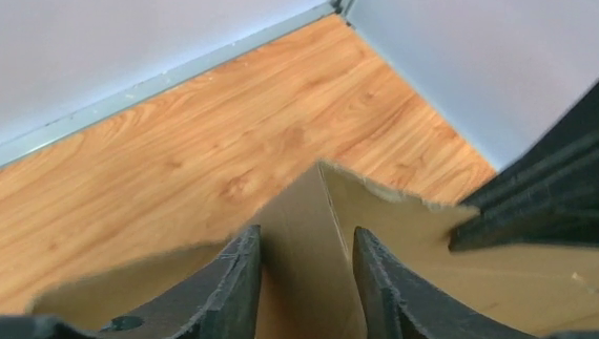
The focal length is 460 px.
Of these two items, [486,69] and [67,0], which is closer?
[67,0]

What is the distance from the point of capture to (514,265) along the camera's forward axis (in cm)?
21.0

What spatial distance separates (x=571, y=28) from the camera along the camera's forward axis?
597 millimetres

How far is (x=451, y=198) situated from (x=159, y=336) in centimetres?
62.3

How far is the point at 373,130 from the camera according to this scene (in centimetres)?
65.5

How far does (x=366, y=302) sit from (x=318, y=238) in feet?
0.081

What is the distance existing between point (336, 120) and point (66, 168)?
1.130 ft

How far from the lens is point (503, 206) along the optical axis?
0.159 metres

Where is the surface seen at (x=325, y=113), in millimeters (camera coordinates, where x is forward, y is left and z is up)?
(640, -37, 78)

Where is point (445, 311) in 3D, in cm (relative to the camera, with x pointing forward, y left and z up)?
(8.2, -2.7, -2.6)

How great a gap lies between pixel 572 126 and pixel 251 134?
454mm

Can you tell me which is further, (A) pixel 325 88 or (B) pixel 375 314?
(A) pixel 325 88

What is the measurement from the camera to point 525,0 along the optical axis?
2.026 feet

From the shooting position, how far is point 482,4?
66.0cm

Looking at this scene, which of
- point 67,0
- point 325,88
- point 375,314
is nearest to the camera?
point 375,314

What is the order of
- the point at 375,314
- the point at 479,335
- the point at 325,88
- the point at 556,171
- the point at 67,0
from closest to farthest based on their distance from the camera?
the point at 479,335, the point at 375,314, the point at 556,171, the point at 67,0, the point at 325,88

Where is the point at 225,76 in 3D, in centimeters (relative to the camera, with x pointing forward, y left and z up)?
(61.3, 9.8, 12.4)

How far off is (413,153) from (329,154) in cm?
13.7

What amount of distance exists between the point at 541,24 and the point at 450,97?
0.614 ft

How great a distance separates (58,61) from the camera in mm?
458

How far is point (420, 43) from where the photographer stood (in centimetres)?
76.0

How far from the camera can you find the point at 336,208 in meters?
0.142

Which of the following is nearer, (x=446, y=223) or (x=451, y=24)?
(x=446, y=223)
